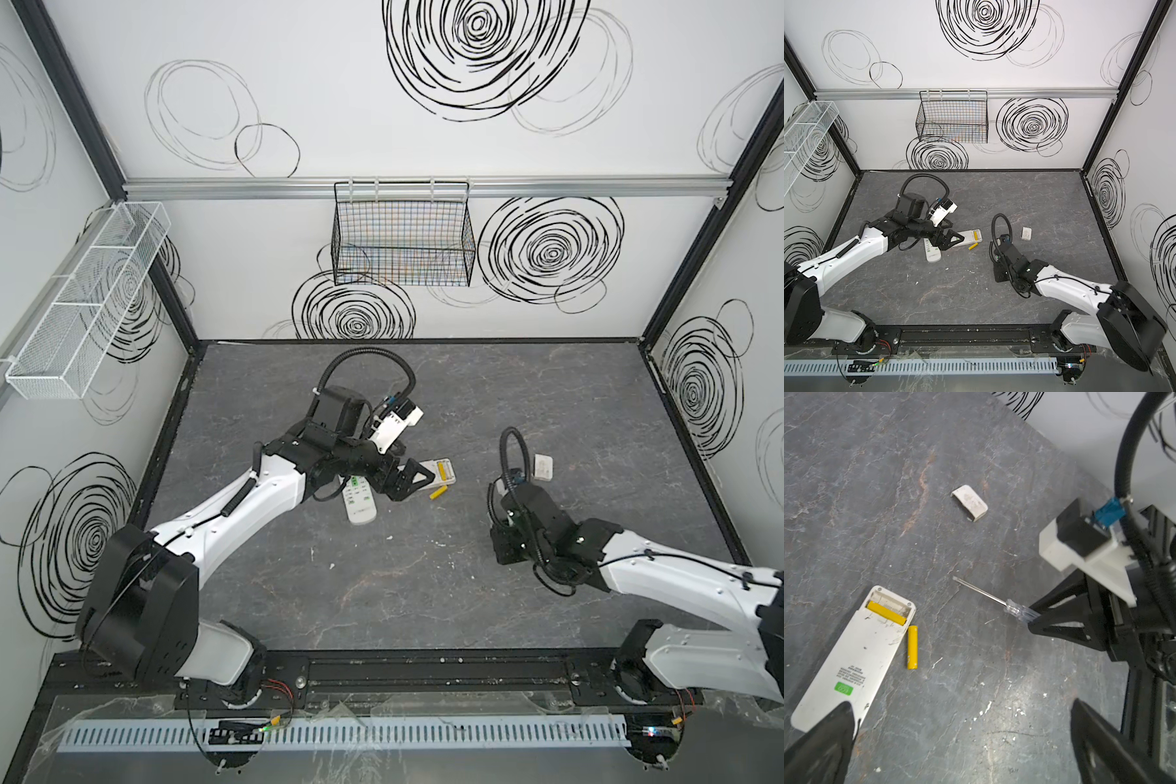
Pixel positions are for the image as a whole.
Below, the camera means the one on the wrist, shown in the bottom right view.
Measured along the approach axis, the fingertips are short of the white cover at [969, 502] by 315 mm.
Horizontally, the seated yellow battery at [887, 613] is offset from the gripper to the left.
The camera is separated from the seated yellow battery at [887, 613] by 254 mm.
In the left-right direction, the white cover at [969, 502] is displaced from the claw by 15 mm right.
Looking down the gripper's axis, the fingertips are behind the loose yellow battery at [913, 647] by 135 mm.
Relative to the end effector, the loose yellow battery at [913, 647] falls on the left.
